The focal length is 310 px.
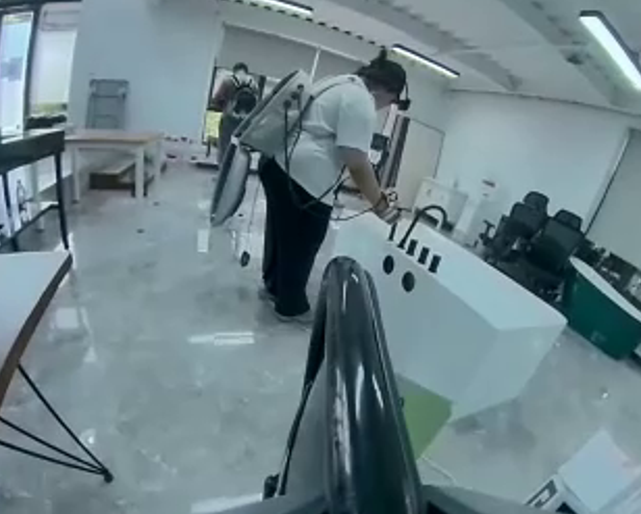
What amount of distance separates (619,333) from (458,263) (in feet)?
8.019

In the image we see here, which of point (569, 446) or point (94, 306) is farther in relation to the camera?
point (94, 306)

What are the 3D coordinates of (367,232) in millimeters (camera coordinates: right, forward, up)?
(293, 2010, 163)

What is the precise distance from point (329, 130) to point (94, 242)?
2.061m

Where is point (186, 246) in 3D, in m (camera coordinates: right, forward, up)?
(-1.079, 2.547, 0.108)

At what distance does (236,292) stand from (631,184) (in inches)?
188.96

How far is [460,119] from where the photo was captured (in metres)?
5.506

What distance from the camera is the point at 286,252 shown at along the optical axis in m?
1.718

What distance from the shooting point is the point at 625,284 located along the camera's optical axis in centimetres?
295.8

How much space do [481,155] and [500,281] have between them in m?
4.270

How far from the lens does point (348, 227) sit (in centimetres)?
222.5

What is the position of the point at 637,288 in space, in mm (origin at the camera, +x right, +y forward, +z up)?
(3976, 2799, -166)

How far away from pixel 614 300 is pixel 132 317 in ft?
13.599

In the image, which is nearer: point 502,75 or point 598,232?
point 598,232

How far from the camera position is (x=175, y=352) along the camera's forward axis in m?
1.419

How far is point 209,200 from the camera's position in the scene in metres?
3.874

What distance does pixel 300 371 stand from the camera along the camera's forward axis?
4.770 ft

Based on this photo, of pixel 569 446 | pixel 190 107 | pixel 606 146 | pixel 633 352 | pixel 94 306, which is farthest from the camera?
pixel 190 107

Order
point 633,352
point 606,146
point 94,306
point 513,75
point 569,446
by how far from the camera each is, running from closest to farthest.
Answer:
point 569,446, point 94,306, point 633,352, point 606,146, point 513,75

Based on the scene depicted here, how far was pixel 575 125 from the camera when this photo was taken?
142.31 inches

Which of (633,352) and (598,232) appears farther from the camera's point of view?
(598,232)

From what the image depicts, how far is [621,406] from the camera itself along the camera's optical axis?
1574 millimetres

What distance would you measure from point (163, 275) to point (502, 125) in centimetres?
533.2
